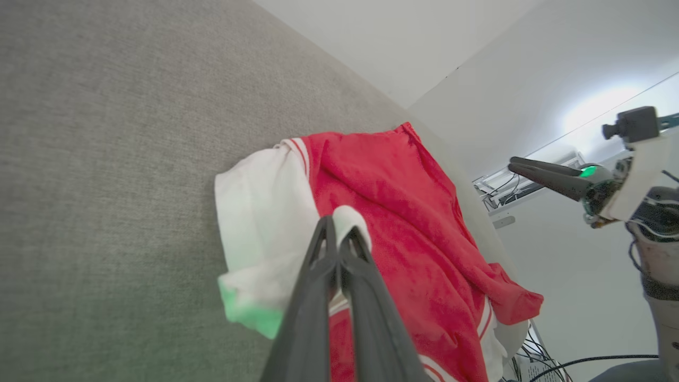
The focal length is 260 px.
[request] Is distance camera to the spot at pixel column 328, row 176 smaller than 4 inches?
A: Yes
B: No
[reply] B
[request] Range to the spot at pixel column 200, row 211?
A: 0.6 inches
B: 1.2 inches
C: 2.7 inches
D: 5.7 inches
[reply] D
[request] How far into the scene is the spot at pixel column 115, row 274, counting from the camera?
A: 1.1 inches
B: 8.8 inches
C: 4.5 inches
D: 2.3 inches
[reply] C
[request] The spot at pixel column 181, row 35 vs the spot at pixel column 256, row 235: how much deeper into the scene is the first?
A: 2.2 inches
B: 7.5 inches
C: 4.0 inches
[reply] A
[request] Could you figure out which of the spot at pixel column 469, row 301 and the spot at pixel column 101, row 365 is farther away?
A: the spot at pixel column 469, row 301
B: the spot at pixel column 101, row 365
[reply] A
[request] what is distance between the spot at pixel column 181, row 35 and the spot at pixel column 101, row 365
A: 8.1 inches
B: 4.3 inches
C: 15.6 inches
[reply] A
